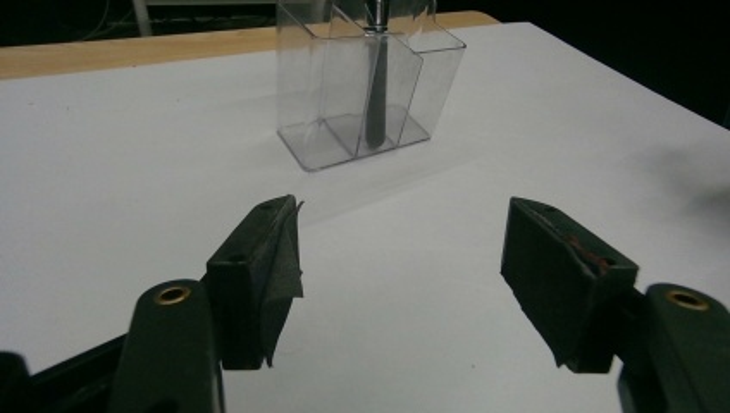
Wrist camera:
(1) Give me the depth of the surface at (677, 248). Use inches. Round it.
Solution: 12 inches.
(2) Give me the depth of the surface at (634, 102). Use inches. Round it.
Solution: 19 inches.
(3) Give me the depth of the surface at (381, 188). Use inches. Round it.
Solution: 11 inches.
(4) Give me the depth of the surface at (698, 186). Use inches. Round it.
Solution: 14 inches.
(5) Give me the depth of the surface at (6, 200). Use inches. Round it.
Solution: 9 inches.
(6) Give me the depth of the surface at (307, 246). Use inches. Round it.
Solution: 9 inches.
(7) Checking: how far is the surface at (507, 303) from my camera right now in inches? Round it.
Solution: 9 inches.
